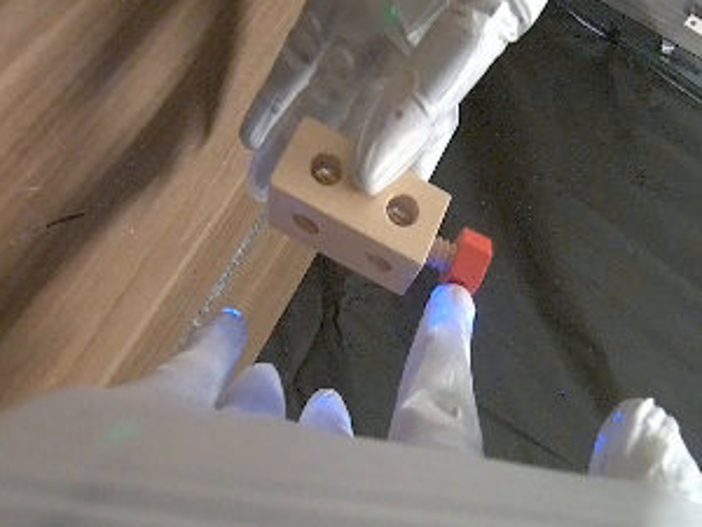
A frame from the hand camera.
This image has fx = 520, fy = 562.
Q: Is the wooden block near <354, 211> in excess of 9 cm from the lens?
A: Yes.
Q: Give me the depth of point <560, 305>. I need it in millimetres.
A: About 776 mm.
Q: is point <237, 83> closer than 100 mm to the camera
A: No.
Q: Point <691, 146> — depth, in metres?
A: About 0.970 m.
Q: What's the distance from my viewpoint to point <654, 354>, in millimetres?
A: About 766 mm.
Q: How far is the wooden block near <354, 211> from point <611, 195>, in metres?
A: About 0.812 m.
